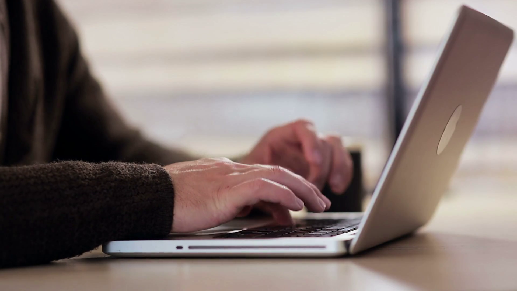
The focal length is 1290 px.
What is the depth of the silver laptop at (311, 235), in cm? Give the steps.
Edge pixels: (120, 256), (484, 13)
True size ≈ 40.1 cm
Size in pixels = √((484 - 120)² + (256 - 13)²) = 438 px
Depth = focal length · true size / size in pixels = 1290 · 40.1 / 438 = 118.1 cm
